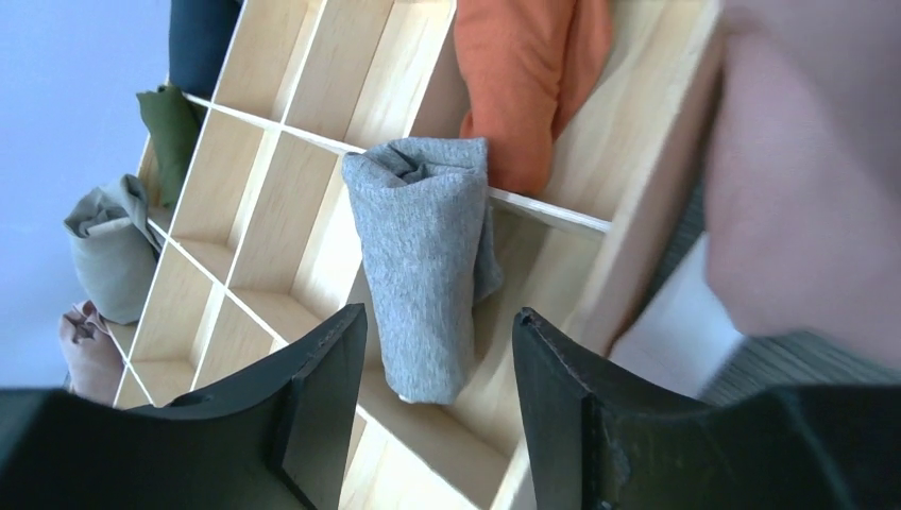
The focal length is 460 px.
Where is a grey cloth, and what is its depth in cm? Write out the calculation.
Position in the image: (418, 313)
Endpoints: (412, 138), (443, 403)
Apparent size = √((443 − 412)² + (403 − 138)²) = 267 px
Real size ≈ 11.0 cm
Distance = focal length × real size / apparent size = 460 × 11.0 / 267 = 19.0 cm
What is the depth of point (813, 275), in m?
0.12
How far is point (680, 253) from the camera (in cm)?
17.6
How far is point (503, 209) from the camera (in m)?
0.23
